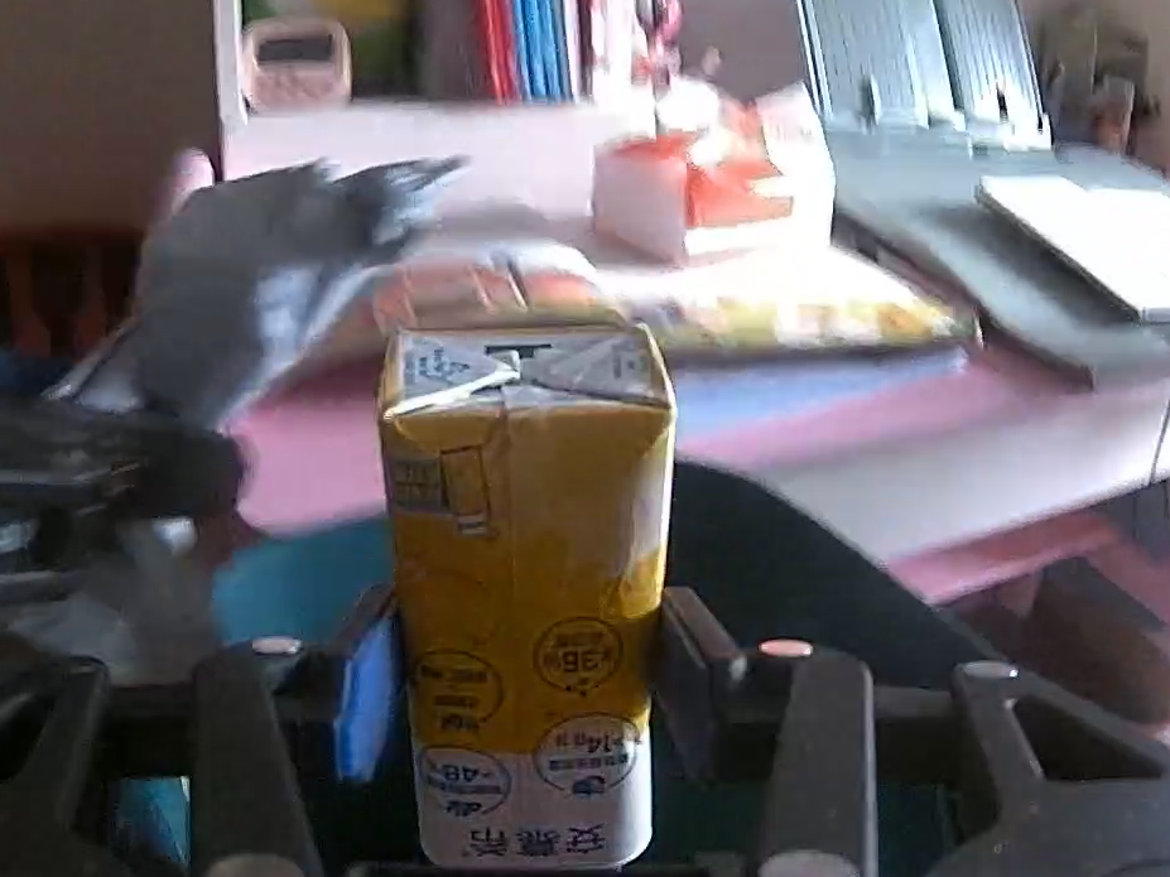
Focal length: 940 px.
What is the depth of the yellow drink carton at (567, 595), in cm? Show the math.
True size ≈ 3.5 cm
Opposite edges: (396, 601), (662, 593)
Apparent size = sqrt((662 - 396)^2 + (601 - 593)^2) = 266 px
Distance = focal length * true size / apparent size = 940 * 3.5 / 266 = 12.4 cm
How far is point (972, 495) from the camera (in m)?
0.475
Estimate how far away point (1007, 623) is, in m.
1.343
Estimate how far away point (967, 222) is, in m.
0.610
